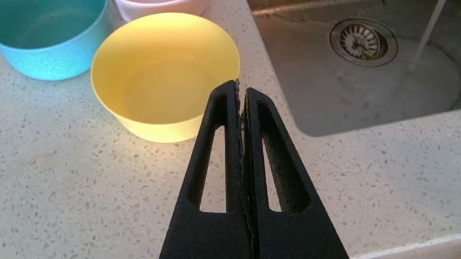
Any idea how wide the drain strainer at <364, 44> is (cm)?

Roughly 11.2 centimeters.

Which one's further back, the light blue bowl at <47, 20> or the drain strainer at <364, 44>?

The drain strainer is the farther one.

